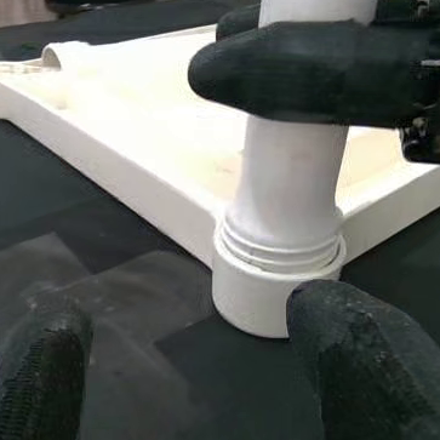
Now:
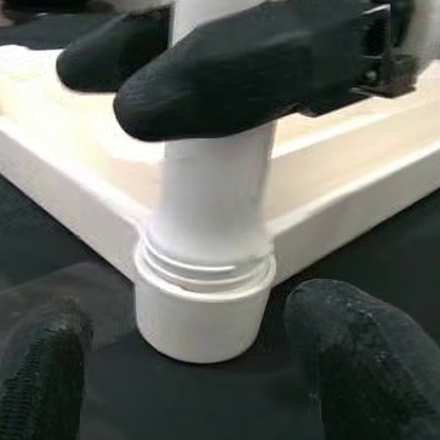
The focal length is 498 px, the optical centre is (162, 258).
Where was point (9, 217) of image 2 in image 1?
[82, 208]
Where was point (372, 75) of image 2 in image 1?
moved
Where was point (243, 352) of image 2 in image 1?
hidden
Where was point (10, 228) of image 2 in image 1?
[84, 218]
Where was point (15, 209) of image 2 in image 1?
[86, 200]
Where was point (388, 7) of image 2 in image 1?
moved
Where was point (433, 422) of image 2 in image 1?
on the gripper
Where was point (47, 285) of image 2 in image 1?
[125, 271]
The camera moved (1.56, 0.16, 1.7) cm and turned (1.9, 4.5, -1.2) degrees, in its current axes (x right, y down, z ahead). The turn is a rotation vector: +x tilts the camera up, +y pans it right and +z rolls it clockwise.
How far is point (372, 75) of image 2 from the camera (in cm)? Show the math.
In image 1: it moved, so can't triangulate
Depth by eye ≈ 13.1 cm
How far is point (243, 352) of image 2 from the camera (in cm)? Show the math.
In image 1: hidden, so can't triangulate
Depth by eye ≈ 20.3 cm
